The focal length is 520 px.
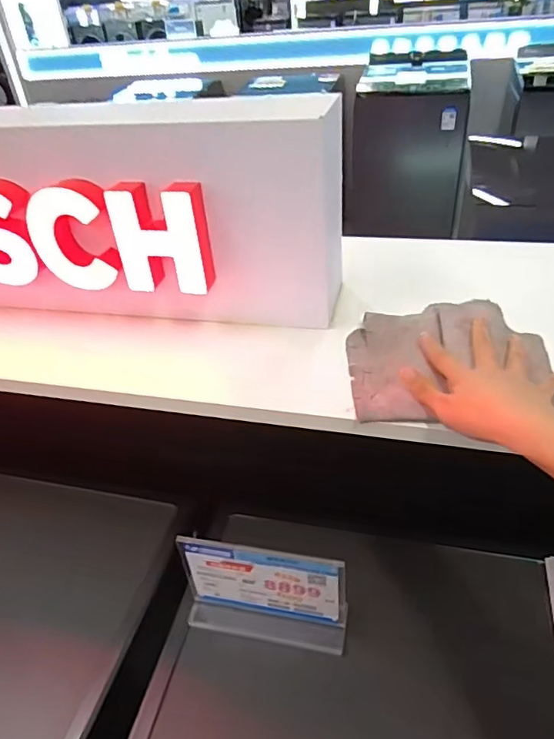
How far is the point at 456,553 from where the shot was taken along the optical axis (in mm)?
550

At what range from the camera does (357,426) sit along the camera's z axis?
42.8 cm

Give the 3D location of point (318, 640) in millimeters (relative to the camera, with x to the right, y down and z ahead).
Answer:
(40, 260, 501)

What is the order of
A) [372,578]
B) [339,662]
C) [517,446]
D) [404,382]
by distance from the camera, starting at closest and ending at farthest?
1. [517,446]
2. [404,382]
3. [339,662]
4. [372,578]

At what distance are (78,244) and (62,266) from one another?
0.092 ft

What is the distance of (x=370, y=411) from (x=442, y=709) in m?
0.261

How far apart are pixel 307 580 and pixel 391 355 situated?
21.4 cm

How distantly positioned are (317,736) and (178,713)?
0.122m

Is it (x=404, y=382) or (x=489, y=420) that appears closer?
(x=489, y=420)

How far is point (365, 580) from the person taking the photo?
53.4 centimetres

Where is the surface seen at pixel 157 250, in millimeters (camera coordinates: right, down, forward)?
(-114, -114, 500)

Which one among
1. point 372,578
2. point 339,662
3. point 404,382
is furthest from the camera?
point 372,578

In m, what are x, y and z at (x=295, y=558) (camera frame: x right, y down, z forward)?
(0.016, 0.162, 0.446)

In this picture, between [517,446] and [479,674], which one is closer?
[517,446]

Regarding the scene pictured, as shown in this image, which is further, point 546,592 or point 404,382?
point 546,592

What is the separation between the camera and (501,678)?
0.455 metres

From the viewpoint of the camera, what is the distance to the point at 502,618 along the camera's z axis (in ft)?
1.623

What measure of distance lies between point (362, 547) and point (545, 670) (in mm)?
190

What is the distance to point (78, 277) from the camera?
534mm

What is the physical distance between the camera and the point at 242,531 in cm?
60.3

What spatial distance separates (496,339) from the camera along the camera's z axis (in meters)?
0.467

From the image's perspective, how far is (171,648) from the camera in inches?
19.60

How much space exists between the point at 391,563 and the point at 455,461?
12.6cm
